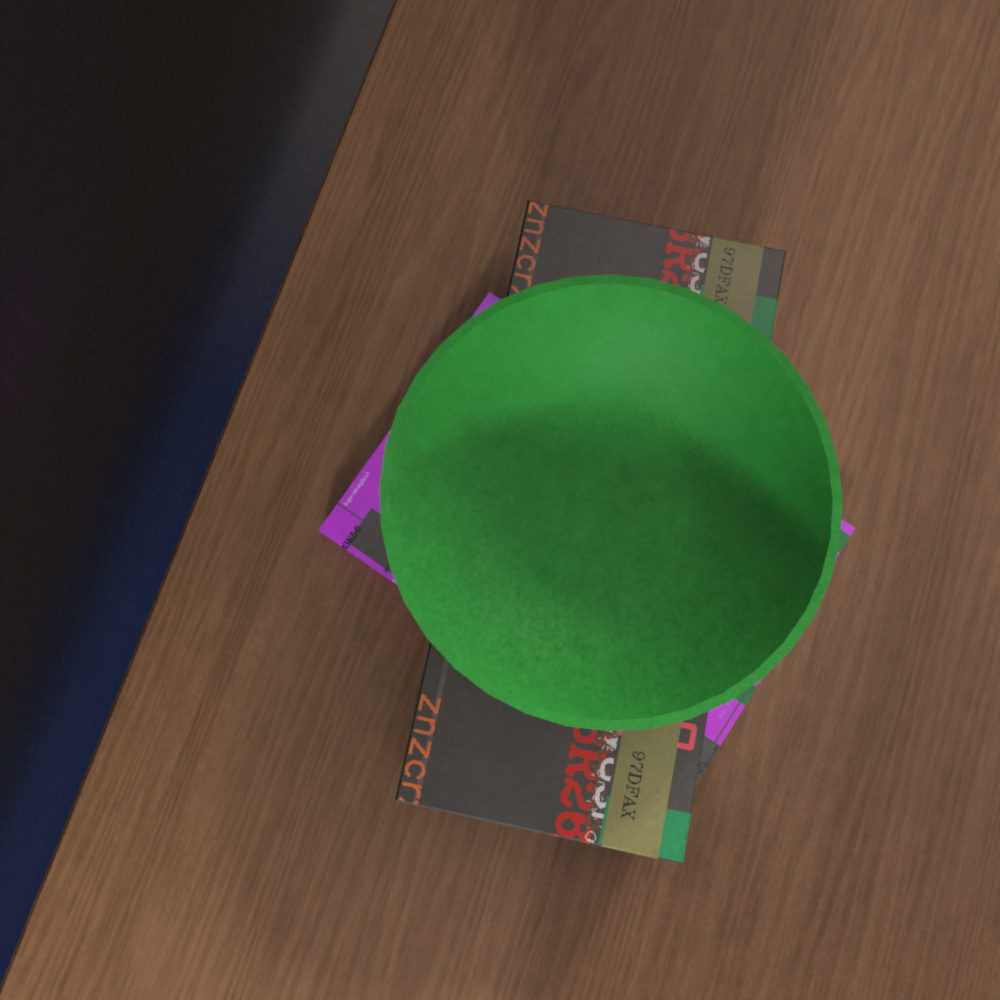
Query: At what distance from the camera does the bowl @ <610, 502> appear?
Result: Around 0.306 metres.
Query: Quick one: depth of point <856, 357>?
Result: About 0.380 metres.
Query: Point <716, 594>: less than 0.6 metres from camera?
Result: yes
